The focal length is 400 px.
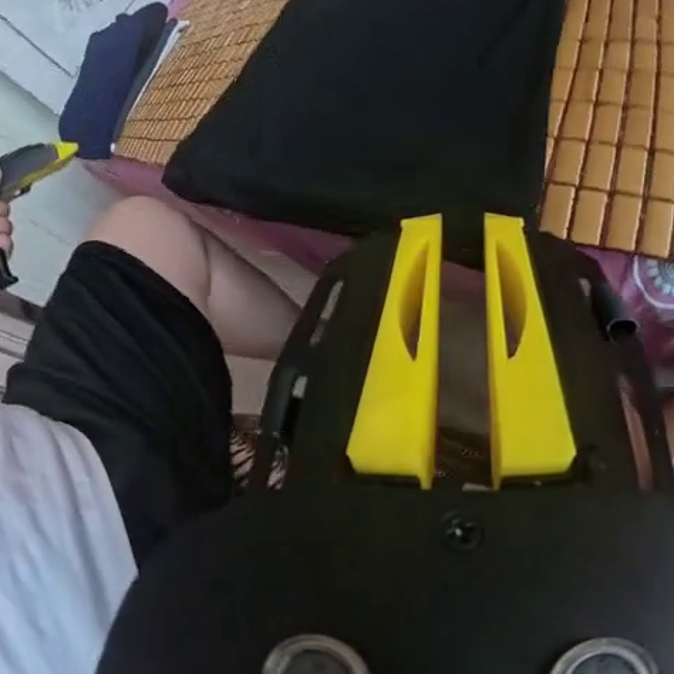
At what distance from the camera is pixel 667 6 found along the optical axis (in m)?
0.18

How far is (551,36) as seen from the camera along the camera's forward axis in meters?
0.25

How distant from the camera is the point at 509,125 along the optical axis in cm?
26.0

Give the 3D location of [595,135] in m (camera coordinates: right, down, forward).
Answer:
(0.185, -0.142, 0.220)

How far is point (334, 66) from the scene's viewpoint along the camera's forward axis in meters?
0.39

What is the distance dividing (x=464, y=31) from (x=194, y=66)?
56.5cm

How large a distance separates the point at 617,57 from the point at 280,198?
349mm

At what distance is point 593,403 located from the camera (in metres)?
0.06

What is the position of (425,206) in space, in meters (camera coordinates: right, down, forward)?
(0.066, -0.099, 0.289)

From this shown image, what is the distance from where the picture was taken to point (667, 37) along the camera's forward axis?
0.605 feet

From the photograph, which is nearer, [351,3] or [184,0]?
[351,3]

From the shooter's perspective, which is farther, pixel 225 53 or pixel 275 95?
pixel 225 53

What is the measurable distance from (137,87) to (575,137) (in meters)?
0.91

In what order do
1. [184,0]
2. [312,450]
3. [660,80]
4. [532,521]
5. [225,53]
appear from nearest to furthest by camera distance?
[532,521] < [312,450] < [660,80] < [225,53] < [184,0]

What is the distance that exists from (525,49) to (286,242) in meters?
0.35

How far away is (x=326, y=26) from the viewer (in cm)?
42.4

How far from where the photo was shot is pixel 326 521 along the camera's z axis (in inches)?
2.28

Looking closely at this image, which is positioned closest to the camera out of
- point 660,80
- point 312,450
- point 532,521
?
point 532,521

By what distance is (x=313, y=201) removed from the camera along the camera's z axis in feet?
1.20

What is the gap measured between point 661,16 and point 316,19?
0.45m

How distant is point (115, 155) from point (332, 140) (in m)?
0.60

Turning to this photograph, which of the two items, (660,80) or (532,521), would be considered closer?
(532,521)

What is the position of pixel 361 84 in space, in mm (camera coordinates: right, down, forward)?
(13, -258, 362)
